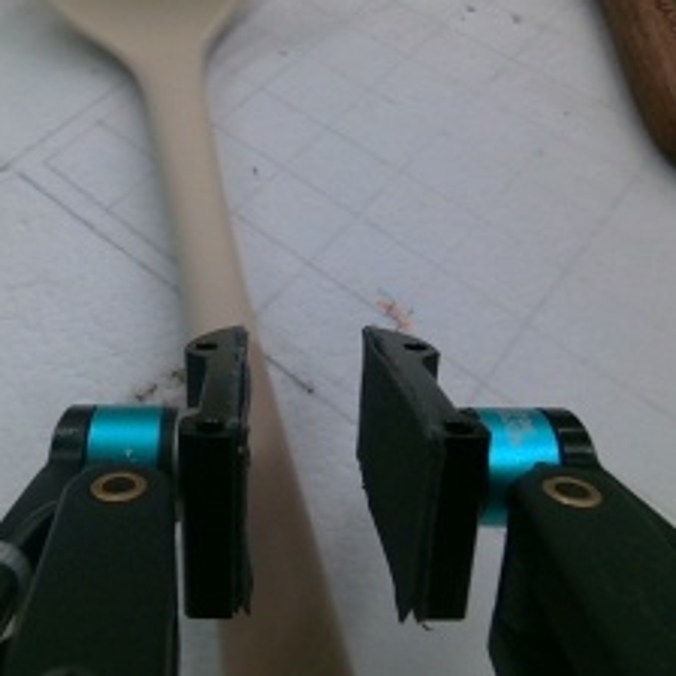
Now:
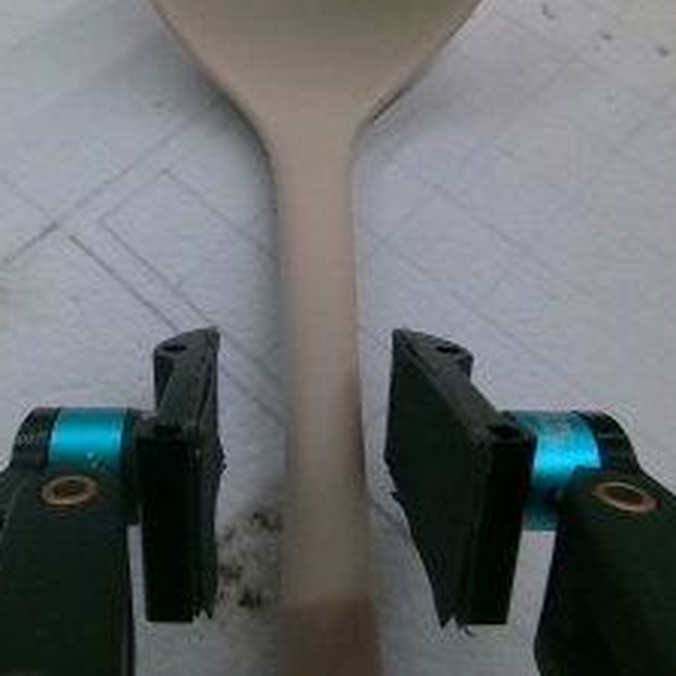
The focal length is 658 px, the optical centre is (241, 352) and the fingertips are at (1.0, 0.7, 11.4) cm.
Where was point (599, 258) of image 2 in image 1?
[460, 174]
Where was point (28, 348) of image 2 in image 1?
out of view
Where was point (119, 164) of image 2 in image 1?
[60, 118]
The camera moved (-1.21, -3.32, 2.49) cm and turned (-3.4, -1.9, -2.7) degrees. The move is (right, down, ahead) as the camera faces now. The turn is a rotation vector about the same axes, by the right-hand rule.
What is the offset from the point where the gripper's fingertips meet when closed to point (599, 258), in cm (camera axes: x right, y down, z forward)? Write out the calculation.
Match in image 1: (460, 174)
Lens distortion: small
With the camera's turn undone = (460, 174) rotated by (3.4, 1.9, 2.7) degrees = (498, 140)
Shift in y = 140 - 258 = -118 px
Pixels from centre = 140 - 352 = -212 px
Depth = (focal length * move down - pixels from centre * move ahead) / shift = (658 * (-3.32) - (-212) * 2.49) / (-118) = (-2184.56 - (-527.88)) / (-118) = -1656.68 / (-118) = 14.0 cm
Right of the camera = (x - centre x) * depth / focal length = (599 - 241) * 14.0 / 658 = 7.6 cm
Down from the camera = (y - centre y) * depth / focal length = (258 - 352) * 14.0 / 658 = -2.0 cm
From the fingertips = (right, down, depth) - fingertips = (7.6, -2.0, 14.0) - (1.0, 0.7, 11.4) = (6.6, -2.7, 2.6) cm
Is that point where the fingertips would close? no
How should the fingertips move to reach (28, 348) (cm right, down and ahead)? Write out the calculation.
Match in image 1: out of view, so can't triangulate
Estimated depth ≈ 13.0 cm
Right of the camera = (x - centre x) * depth / focal length = (28 - 241) * 13.0 / 658 = -4.2 cm
Down from the camera = (y - centre y) * depth / focal length = (348 - 352) * 13.0 / 658 = -0.1 cm
From the fingertips = (right, down, depth) - fingertips = (-4.2, -0.1, 13.0) - (1.0, 0.7, 11.4) = (-5.2, -0.8, 1.6) cm
Is that point where the fingertips would close? no
